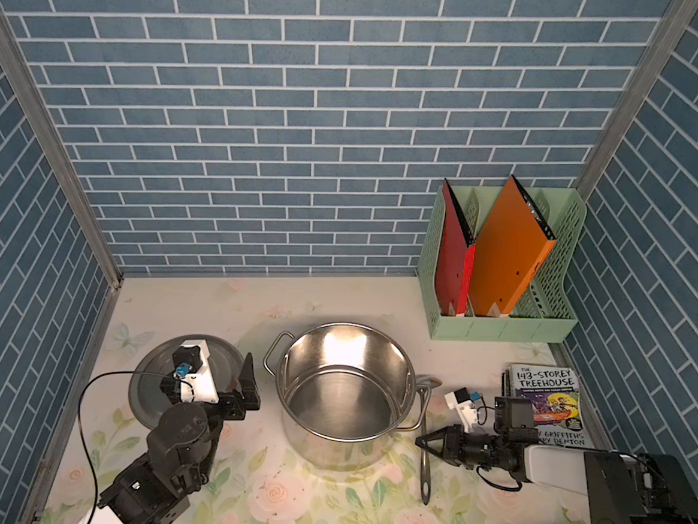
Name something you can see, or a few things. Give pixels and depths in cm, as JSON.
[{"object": "red folder", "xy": [458, 237], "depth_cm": 88.8}, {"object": "orange folder", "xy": [504, 248], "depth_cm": 103.9}, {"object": "green plastic file rack", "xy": [544, 310], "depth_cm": 115.2}]
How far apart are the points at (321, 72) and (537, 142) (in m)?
0.502
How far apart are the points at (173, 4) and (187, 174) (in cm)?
33.6
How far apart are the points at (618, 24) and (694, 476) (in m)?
0.810
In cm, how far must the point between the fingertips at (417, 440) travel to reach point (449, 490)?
10.8
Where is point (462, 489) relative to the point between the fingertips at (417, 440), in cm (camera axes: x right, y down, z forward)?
8.1, 8.7, -2.8
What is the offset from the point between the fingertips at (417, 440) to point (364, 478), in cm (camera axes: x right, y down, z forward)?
-10.9, 6.8, -1.9
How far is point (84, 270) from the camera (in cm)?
112.3
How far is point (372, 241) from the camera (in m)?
1.177
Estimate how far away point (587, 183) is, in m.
1.016
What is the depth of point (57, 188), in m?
1.002
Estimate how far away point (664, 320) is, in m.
0.824
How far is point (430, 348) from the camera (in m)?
1.077
